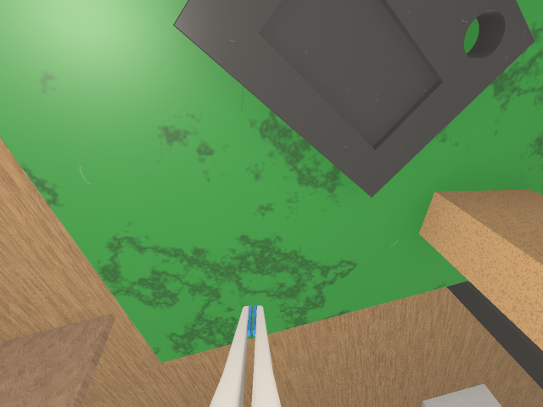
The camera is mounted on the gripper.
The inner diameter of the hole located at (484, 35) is 2 cm.
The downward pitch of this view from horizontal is 59°.
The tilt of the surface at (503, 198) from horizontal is 90°.
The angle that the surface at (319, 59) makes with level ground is 0°.
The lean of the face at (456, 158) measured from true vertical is 90°.
